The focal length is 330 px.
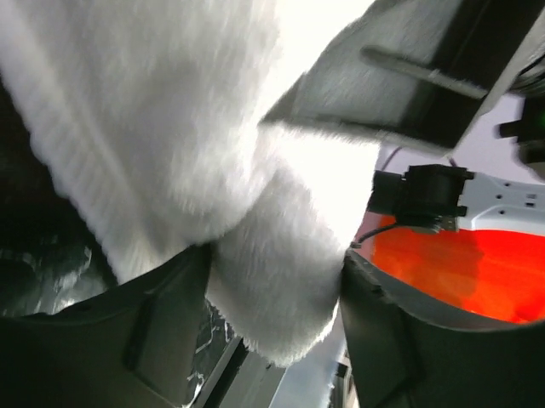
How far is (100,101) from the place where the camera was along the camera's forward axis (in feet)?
0.347

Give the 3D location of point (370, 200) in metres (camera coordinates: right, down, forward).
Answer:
(0.134, -0.010, 0.459)

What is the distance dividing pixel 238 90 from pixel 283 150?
25 millimetres

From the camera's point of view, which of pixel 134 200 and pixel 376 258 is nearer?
pixel 134 200

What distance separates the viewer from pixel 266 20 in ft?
0.279

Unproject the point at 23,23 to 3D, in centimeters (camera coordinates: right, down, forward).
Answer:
(-7.1, -5.3, 9.4)

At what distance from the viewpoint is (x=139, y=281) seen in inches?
3.68

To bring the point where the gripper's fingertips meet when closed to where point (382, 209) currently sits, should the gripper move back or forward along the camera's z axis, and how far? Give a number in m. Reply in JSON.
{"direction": "forward", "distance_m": 0.307}

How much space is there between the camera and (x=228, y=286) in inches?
5.20

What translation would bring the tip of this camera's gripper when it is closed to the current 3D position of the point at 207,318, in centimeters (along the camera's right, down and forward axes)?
(-4.3, 5.5, 7.3)

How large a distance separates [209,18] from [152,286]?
0.075 meters

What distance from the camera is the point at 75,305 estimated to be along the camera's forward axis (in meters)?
0.075

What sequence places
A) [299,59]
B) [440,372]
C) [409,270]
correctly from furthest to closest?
[409,270], [299,59], [440,372]

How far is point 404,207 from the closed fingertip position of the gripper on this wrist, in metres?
0.333

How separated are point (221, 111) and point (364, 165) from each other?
0.058 meters

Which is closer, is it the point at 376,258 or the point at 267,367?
the point at 267,367

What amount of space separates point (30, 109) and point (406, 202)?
1.361 feet

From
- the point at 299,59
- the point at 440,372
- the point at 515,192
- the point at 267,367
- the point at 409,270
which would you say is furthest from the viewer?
the point at 409,270

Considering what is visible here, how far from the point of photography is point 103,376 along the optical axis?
0.197 ft

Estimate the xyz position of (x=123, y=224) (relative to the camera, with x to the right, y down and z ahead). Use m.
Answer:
(-0.060, 0.007, 0.131)

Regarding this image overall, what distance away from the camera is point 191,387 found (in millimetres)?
225

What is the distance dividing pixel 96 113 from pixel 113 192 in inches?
1.19

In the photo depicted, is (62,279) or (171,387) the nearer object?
(171,387)

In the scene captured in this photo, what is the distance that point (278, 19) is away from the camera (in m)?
0.085

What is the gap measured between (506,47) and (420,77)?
2.7 centimetres

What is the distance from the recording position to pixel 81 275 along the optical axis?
0.432 feet

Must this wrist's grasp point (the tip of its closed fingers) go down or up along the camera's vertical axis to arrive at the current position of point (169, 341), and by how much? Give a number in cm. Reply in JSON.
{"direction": "down", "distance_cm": 1.7}
